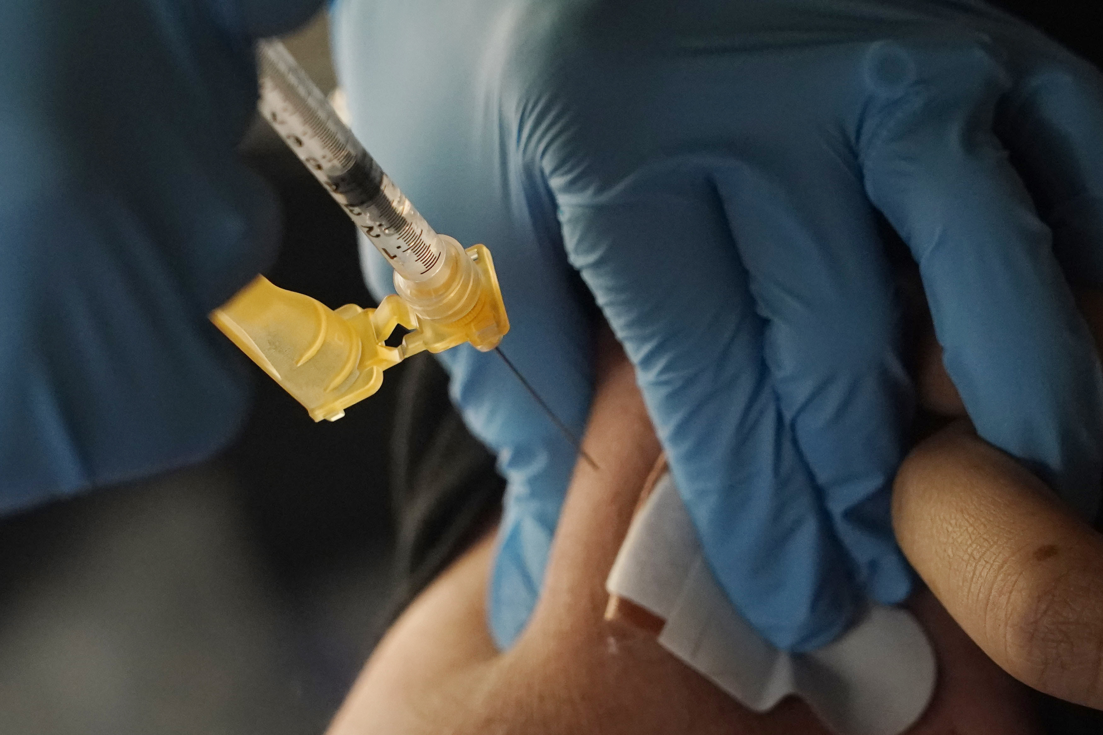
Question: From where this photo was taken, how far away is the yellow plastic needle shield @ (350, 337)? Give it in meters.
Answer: 0.139 meters

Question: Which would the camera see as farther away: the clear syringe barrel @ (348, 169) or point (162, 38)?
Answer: the clear syringe barrel @ (348, 169)

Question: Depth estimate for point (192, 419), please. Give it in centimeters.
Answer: 12.4 centimeters

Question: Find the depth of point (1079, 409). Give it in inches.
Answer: 6.4 inches

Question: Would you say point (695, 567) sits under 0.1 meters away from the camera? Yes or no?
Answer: no

